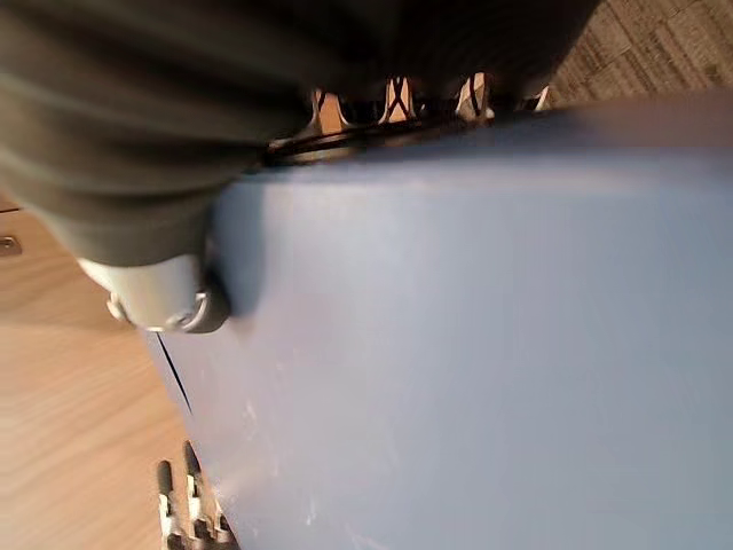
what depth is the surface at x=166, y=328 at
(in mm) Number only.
100

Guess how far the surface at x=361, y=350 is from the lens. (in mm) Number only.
70

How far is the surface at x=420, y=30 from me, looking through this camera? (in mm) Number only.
60

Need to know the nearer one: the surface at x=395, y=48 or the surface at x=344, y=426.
surface at x=395, y=48

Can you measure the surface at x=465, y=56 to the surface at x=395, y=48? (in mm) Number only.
13

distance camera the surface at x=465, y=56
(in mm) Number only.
66

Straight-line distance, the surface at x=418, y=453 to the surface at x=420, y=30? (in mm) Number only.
75

